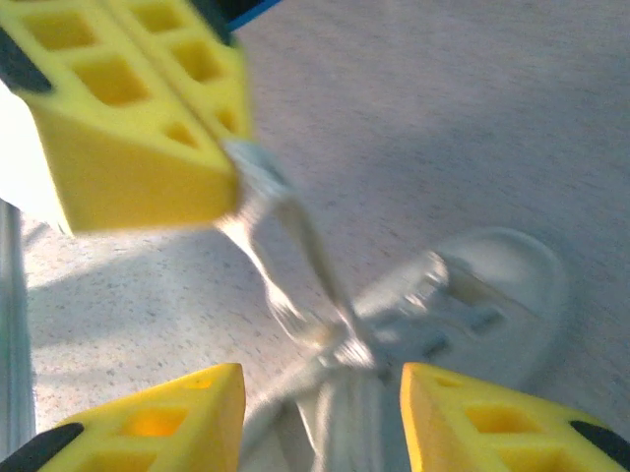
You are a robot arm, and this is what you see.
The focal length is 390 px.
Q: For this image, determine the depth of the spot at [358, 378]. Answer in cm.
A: 16.1 cm.
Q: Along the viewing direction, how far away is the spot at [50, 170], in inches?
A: 2.7 in.
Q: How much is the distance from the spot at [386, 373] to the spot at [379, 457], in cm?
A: 3.2 cm.
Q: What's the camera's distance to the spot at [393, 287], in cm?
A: 22.5 cm.
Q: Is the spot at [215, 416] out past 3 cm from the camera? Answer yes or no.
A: Yes.
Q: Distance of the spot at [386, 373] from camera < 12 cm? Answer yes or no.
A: No.
